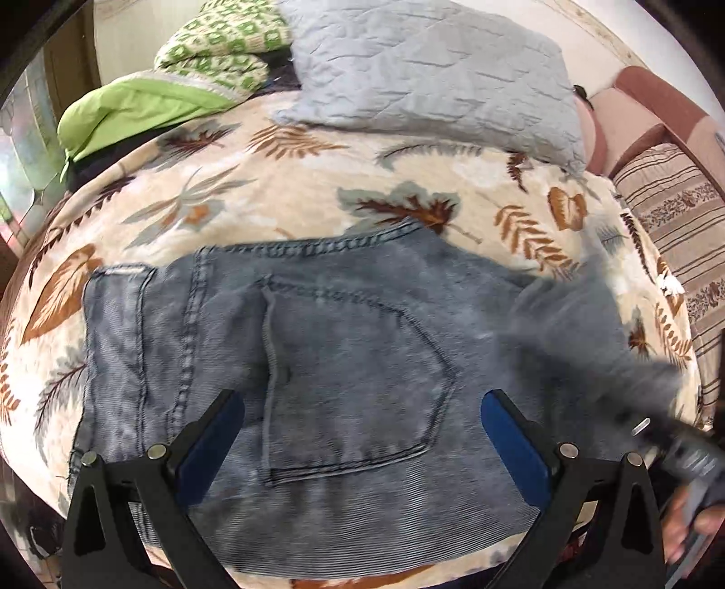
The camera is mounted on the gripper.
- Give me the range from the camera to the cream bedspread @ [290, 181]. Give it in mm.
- about 291 millimeters
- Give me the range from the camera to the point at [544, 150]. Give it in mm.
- about 419 millimeters
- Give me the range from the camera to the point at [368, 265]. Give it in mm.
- about 212 millimeters
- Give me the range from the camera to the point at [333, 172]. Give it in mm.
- about 310 millimeters
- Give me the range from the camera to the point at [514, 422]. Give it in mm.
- about 81 millimeters
